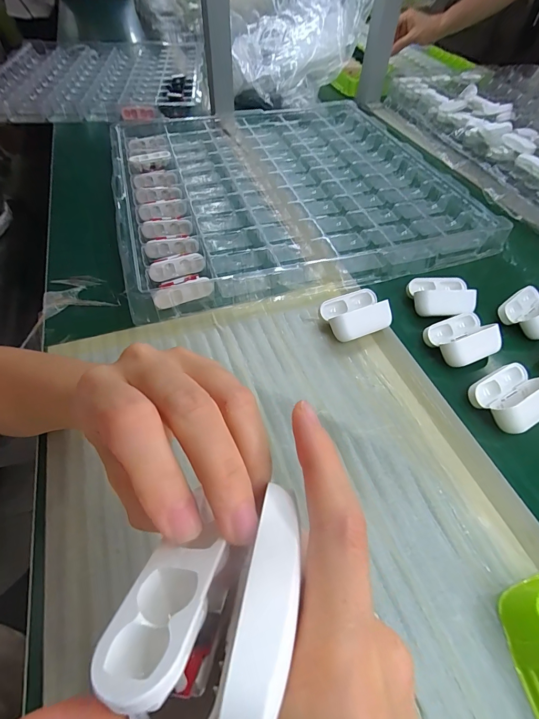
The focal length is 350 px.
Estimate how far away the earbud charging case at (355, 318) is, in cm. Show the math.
Edges: (325, 322), (388, 300)
True span: about 6.8 cm
Span in pixels = sqrt((388 - 325)^2 + (322 - 300)^2) = 67 px
Depth = focal length * true span / span in pixels = 350 * 6.8 / 67 = 35.5 cm
